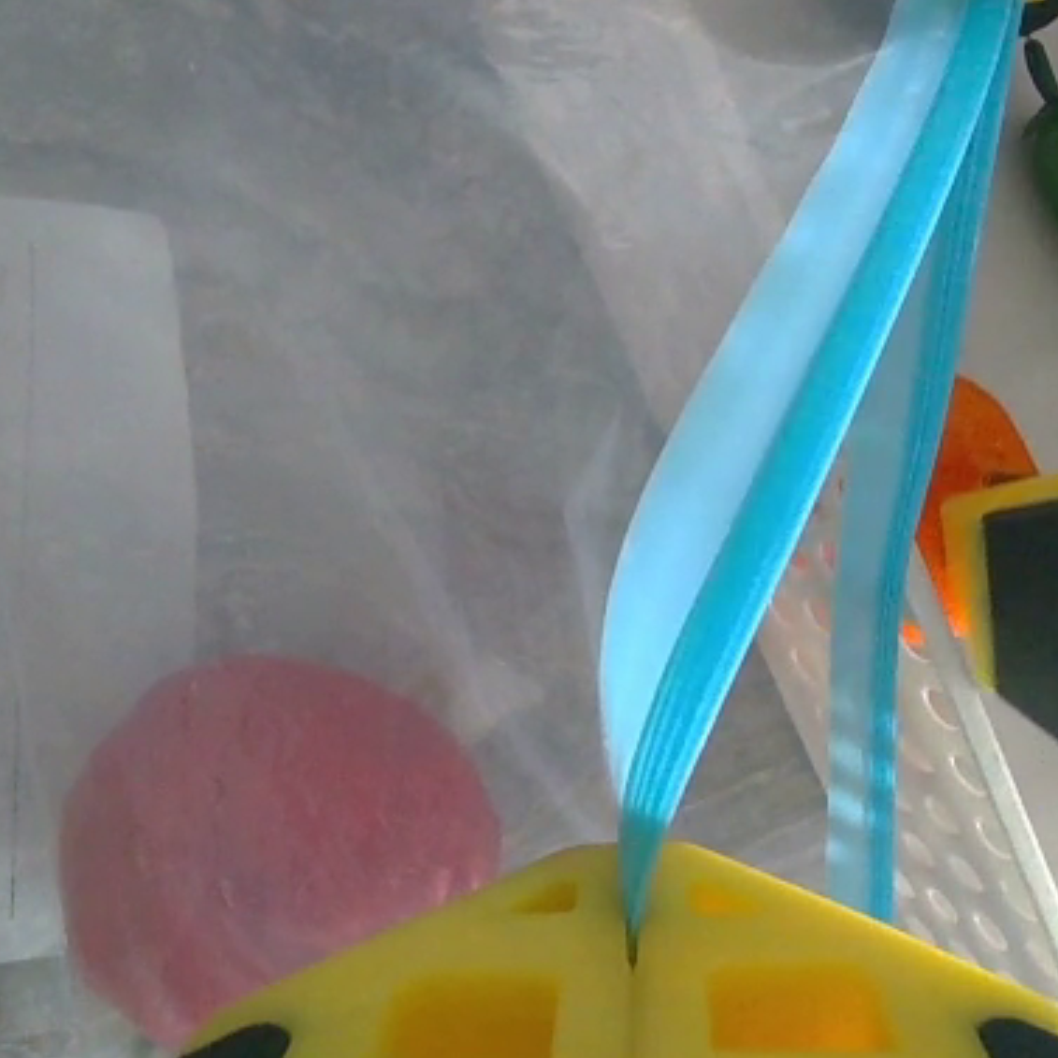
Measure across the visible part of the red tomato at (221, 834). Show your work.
Real size ≈ 7.8 cm
Endpoints: (66, 915), (439, 721)
Size in the image = √((439 - 66)² + (915 - 721)²) = 420 px
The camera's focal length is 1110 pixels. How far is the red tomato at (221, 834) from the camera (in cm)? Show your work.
Depth = focal length × real size / size in the image = 1110 × 7.8 / 420 = 20.6 cm
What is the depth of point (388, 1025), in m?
0.07
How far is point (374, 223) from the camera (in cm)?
22.8
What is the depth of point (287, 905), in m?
0.22
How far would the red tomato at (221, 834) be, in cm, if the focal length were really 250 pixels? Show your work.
Depth = focal length × real size / size in the image = 250 × 7.8 / 420 = 4.6 cm
